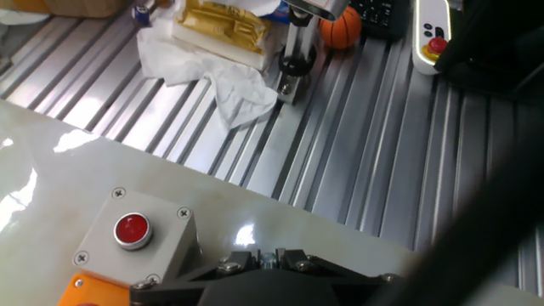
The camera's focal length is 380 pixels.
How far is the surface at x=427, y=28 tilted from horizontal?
0 deg
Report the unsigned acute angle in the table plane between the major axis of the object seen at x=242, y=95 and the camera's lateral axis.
35 deg
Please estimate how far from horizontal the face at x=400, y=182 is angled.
0 deg
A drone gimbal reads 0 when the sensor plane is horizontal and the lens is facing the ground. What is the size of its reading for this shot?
33 deg
